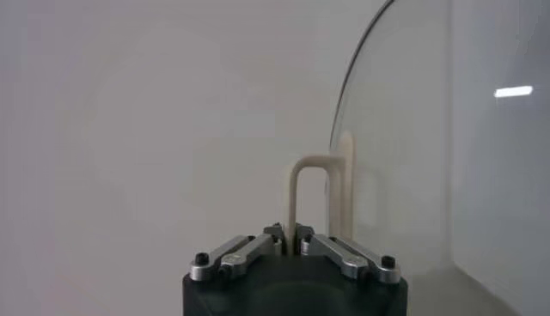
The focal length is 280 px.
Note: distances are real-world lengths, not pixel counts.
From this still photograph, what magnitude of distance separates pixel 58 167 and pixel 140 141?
0.721 ft

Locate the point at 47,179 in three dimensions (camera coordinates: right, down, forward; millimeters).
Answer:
(-539, 41, 666)

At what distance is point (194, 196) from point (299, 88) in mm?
320

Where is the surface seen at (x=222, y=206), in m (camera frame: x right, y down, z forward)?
(-0.114, 0.094, 0.612)

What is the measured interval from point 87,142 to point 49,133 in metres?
0.099

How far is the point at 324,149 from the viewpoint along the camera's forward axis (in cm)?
57.7

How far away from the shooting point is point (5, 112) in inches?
26.27

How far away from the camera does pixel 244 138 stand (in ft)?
1.949

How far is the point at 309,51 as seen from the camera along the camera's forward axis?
1.852ft

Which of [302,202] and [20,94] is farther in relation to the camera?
[20,94]

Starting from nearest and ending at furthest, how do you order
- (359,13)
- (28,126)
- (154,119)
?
(359,13), (154,119), (28,126)

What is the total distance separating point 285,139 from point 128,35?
0.411 meters

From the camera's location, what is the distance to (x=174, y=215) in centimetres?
62.7

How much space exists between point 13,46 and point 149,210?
491mm

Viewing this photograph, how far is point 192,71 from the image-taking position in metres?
0.597

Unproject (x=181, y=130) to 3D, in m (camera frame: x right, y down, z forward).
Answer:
(-0.201, -0.070, 0.610)

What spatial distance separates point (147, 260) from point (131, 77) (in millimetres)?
411

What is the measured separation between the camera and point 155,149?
622mm

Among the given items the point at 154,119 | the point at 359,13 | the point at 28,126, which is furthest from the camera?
the point at 28,126

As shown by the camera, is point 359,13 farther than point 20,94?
No

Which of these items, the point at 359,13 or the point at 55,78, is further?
the point at 55,78

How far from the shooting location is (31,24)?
2.086 ft

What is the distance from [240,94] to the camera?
1.930 feet
